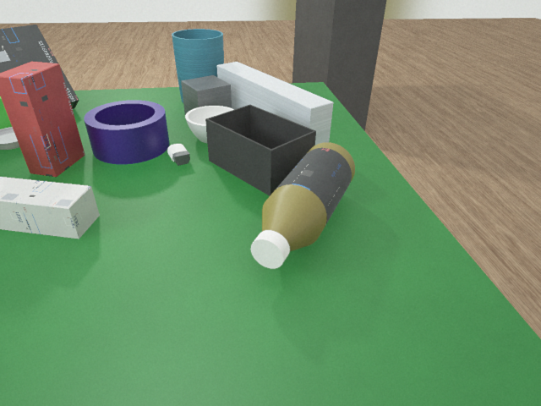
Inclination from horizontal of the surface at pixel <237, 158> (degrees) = 90
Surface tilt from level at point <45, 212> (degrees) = 90
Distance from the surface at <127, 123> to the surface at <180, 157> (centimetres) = 13
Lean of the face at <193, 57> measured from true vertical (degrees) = 1
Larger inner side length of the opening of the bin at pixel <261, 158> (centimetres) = 11
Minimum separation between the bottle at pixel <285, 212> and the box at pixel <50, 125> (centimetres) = 27
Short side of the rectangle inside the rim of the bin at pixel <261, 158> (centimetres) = 7
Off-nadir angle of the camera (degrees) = 55
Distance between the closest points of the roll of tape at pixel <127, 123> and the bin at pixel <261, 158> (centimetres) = 7
